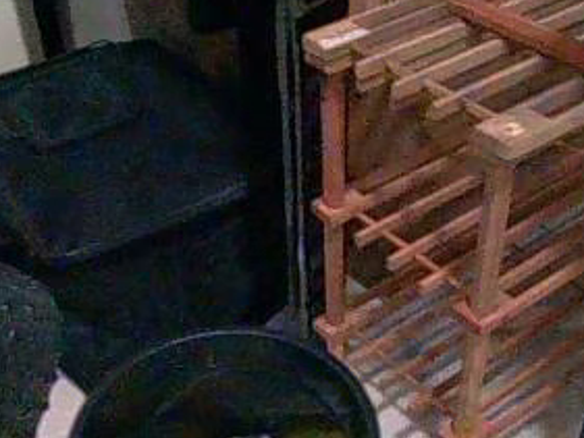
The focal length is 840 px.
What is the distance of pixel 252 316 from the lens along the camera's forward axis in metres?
1.072

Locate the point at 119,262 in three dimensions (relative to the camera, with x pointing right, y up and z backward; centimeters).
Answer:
(-18.6, -4.7, -91.5)

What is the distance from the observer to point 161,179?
0.985m

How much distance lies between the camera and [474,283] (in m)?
0.733

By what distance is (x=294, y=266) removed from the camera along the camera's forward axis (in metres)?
0.967

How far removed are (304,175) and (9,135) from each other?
44.5 centimetres

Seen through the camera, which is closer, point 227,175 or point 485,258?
point 485,258

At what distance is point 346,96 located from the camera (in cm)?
80.4

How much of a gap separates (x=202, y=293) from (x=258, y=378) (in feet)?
0.728

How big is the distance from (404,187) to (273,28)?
22.3 cm

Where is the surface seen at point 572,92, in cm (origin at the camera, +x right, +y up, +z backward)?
(22.3, 10.1, -67.3)

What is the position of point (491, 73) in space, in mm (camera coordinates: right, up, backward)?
(175, 128, -744)

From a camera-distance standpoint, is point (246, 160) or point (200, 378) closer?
point (200, 378)

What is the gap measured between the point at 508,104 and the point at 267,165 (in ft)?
0.972

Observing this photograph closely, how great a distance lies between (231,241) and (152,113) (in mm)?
234

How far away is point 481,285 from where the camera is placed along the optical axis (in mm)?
724

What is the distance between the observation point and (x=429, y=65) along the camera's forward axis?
2.489 feet

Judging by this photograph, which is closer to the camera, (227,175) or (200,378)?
(200,378)

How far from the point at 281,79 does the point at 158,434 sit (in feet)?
1.188

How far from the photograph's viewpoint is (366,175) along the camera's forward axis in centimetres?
90.9

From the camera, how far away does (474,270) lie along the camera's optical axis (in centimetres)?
72.9
